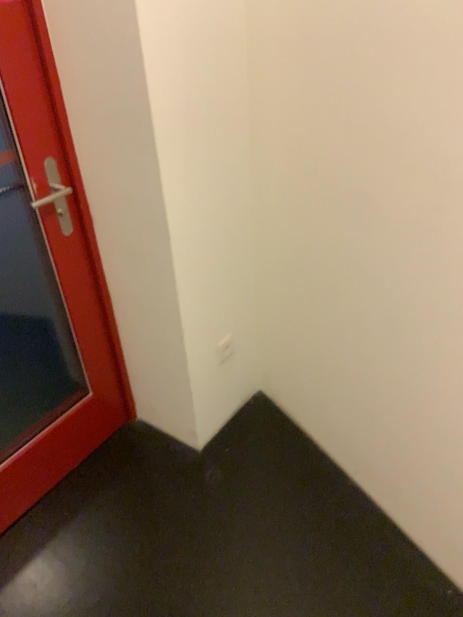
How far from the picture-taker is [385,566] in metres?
1.61

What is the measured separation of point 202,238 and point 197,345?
0.36 m

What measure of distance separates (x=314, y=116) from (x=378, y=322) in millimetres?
548

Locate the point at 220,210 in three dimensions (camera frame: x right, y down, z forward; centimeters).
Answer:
(-3, -29, 164)

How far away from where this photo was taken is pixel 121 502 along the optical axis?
1.83 meters

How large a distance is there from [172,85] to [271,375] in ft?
3.86

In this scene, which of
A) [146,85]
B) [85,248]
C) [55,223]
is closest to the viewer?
[146,85]

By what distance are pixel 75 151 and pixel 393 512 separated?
1424 millimetres

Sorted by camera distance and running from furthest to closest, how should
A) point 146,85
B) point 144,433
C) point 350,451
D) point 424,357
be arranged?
point 144,433 > point 350,451 > point 424,357 > point 146,85

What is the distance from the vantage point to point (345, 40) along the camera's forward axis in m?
1.17

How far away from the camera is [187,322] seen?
66.4 inches

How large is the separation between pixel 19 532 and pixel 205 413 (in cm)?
71

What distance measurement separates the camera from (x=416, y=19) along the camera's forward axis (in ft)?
3.31

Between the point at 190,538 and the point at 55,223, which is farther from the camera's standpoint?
the point at 190,538

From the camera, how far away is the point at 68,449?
1.91m

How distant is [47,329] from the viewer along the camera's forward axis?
2625mm

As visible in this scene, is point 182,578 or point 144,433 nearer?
point 182,578

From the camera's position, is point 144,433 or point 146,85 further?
point 144,433

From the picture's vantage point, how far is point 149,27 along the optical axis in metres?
1.18

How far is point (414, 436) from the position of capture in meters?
1.47

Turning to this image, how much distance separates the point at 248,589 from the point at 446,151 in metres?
1.27

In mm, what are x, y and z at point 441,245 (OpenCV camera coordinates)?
(440, -131, 1145)

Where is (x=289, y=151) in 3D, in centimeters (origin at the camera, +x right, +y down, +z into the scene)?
(16, -43, 150)
